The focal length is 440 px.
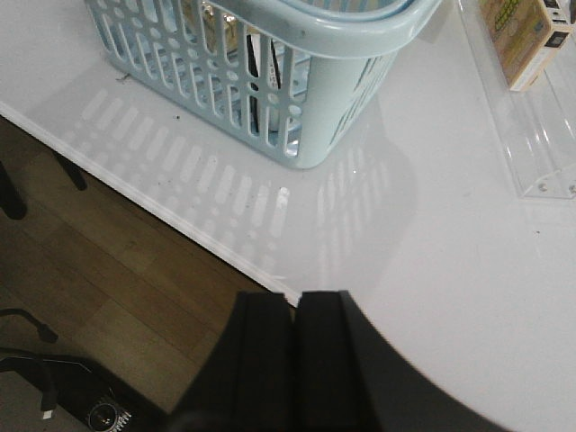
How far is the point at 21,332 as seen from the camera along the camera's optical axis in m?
1.04

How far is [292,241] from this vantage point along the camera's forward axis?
385 millimetres

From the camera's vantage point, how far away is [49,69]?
1.482 feet

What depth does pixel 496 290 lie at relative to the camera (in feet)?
1.25

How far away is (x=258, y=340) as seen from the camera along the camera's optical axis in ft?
0.30

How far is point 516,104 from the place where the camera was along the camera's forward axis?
50.0cm

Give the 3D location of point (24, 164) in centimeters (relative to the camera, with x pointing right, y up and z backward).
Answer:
(-73.9, 11.7, -127.0)

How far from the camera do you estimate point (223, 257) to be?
0.37 m

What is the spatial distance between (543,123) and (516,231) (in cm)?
15.2

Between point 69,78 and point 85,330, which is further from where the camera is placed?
point 85,330

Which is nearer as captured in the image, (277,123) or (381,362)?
(381,362)

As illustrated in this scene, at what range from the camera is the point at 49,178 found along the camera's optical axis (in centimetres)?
125.5

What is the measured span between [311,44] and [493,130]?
1.008 feet

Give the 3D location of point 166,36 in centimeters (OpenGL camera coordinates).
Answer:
(-9.5, 13.5, -35.7)

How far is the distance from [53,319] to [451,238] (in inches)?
39.11

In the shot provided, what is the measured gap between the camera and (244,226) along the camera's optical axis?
0.39 metres

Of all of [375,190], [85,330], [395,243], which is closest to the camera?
[395,243]

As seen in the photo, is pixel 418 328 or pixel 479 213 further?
pixel 479 213

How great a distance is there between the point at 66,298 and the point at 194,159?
0.86 metres

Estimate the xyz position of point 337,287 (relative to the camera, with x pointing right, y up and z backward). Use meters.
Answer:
(0.043, -0.068, -0.369)

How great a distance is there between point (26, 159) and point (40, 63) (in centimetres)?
95.9

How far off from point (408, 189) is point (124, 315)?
88.0cm

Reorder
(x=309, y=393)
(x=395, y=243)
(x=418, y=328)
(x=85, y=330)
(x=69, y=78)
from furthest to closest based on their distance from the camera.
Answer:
(x=85, y=330)
(x=69, y=78)
(x=395, y=243)
(x=418, y=328)
(x=309, y=393)
